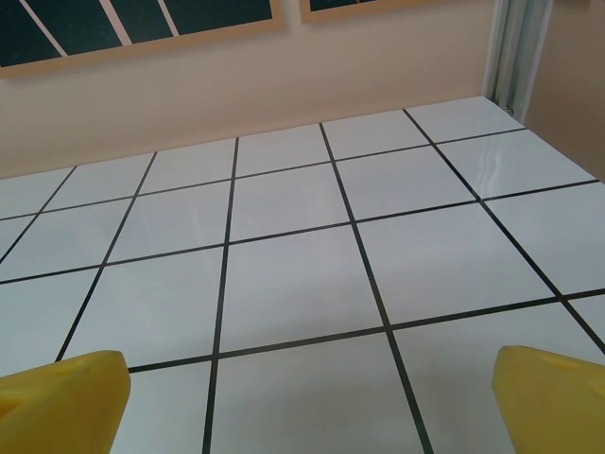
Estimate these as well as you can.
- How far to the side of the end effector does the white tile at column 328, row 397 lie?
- 1.1 cm right
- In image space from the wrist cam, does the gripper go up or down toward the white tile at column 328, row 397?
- down
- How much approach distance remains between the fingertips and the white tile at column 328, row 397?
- approx. 6.1 cm
